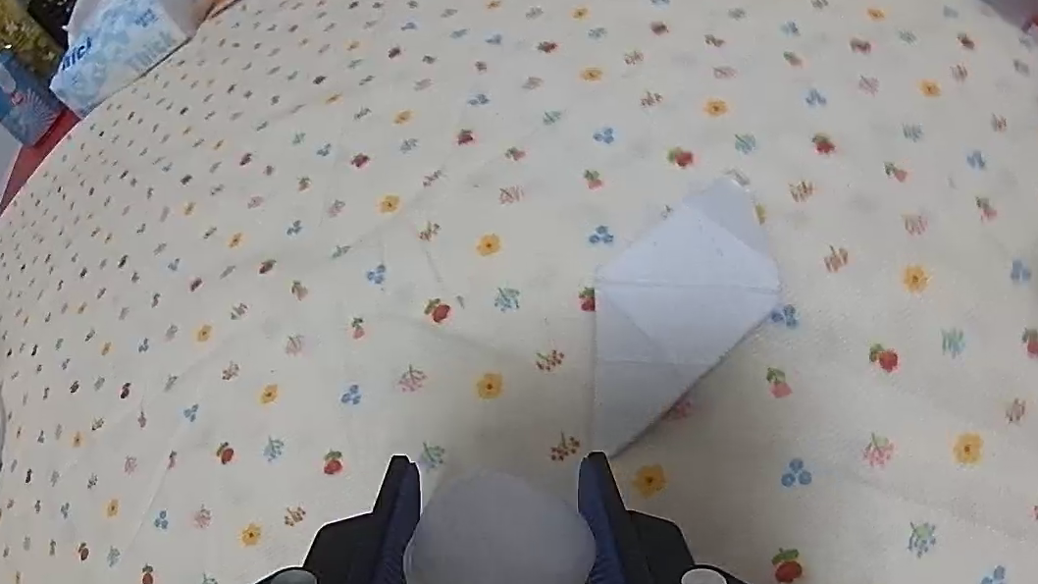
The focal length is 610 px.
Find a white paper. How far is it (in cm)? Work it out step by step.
Position in the image: (699, 283)
Edge pixels: (613, 260), (713, 366)
Size in the image = √((713 - 613)² + (366 - 260)²) = 146 px
True size ≈ 3.5 cm
Depth = focal length · true size / size in the image = 610 · 3.5 / 146 = 14.6 cm
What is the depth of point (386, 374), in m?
0.180
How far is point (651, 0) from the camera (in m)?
0.225
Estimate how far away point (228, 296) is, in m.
0.225
